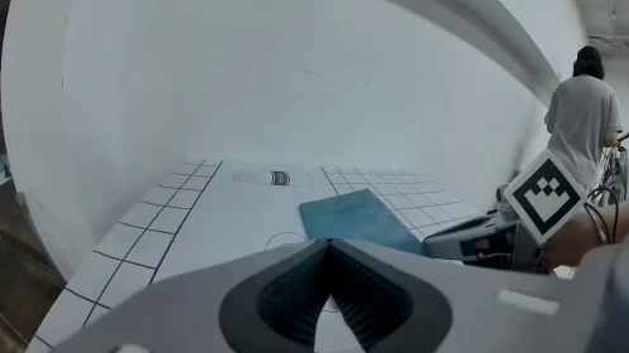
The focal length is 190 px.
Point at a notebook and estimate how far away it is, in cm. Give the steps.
Pixel: (359, 216)
Edge pixels: (298, 208), (402, 223)
Size in the image = √((402 − 298)² + (223 − 208)²) = 105 px
Real size ≈ 18.6 cm
Distance = focal length × real size ÷ size in the image = 190 × 18.6 ÷ 105 = 33.7 cm
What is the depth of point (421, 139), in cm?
69.6
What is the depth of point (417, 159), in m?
0.721
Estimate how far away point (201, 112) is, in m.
0.455
